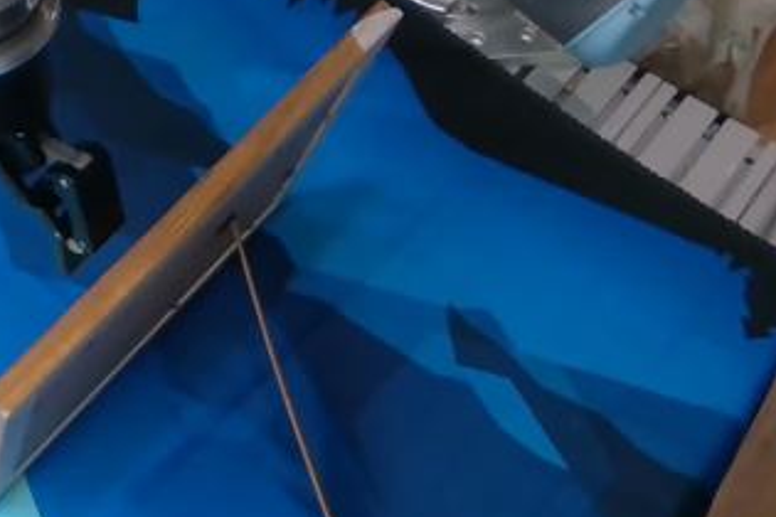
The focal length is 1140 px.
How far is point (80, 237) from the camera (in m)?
0.570
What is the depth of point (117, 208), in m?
0.572
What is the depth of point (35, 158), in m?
0.546
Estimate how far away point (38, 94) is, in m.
0.526
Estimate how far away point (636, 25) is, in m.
0.854
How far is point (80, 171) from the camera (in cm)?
53.5
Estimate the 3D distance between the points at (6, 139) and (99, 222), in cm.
6.3
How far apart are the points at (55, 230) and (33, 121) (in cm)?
6.8
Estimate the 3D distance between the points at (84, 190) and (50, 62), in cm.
6.1
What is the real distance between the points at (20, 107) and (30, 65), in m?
0.021
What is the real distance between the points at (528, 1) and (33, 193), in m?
0.515
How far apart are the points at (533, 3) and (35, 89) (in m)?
0.527
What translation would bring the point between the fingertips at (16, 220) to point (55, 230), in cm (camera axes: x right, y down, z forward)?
3.1, 1.1, -6.0
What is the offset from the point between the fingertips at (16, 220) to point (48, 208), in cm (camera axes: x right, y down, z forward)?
2.9, 0.0, -6.9
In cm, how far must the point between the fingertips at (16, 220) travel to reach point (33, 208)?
7.7
